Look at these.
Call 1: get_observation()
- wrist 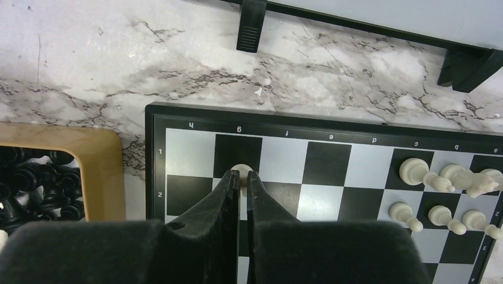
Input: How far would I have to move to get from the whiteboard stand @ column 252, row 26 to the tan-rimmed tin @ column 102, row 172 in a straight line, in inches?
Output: 5
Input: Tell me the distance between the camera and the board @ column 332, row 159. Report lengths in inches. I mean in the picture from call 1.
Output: 7
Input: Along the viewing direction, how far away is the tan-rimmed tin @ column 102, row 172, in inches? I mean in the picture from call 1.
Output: 6
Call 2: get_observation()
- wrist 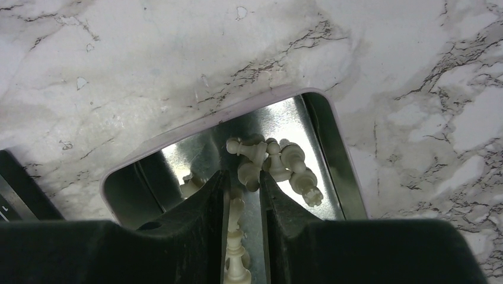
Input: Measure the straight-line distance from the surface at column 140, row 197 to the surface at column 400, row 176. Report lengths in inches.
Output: 7
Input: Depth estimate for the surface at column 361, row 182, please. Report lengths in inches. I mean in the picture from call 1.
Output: 7
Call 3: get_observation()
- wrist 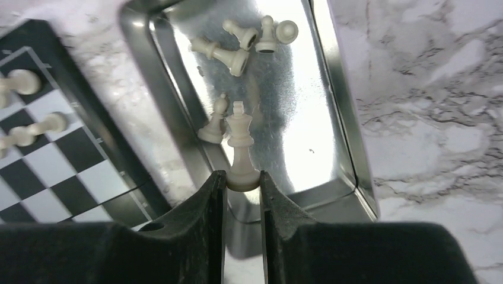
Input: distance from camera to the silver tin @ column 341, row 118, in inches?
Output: 8
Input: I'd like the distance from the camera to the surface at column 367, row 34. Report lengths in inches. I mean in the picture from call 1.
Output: 7
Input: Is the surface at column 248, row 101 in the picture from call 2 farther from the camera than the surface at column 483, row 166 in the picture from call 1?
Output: no
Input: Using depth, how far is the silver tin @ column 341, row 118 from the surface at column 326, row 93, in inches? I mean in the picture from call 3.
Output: 1
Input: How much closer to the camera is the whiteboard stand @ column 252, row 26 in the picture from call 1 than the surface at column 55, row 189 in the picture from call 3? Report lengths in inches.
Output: 3
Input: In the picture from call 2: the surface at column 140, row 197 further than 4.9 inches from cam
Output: yes
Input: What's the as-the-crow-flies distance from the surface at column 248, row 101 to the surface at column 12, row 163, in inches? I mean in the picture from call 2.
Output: 6
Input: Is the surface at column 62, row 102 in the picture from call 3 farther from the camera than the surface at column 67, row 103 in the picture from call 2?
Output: yes
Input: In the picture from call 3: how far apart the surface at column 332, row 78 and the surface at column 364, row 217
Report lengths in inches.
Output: 5
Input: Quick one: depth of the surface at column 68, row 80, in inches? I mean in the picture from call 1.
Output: 7
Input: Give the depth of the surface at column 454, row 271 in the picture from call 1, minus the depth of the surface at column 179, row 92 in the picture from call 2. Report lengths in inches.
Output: 2
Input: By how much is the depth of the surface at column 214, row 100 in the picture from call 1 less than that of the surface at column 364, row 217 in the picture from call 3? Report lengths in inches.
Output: 2
